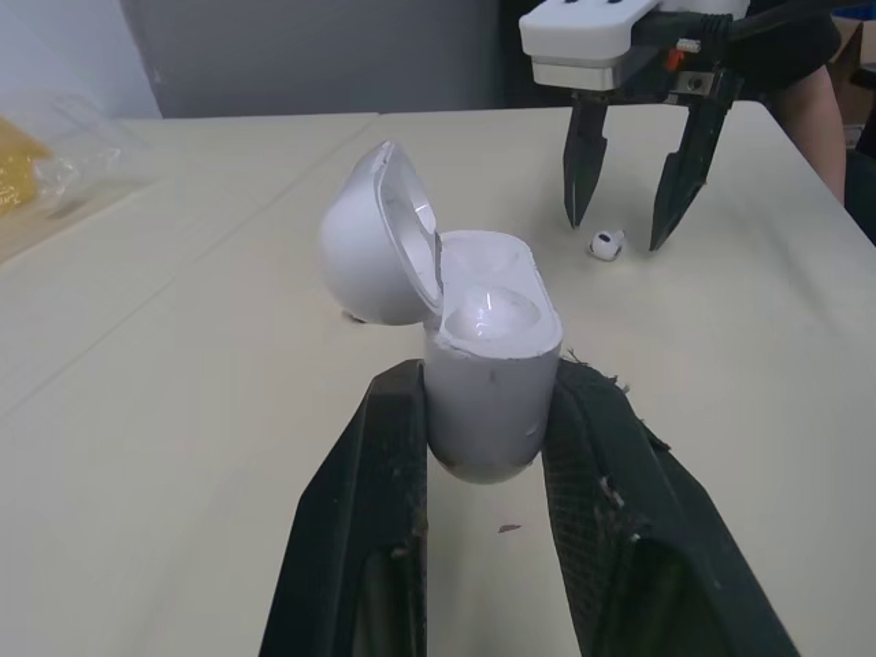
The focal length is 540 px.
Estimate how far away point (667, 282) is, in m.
0.288
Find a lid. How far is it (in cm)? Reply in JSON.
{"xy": [378, 238], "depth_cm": 7.1}
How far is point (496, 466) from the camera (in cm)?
8.5
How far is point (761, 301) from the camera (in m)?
0.272
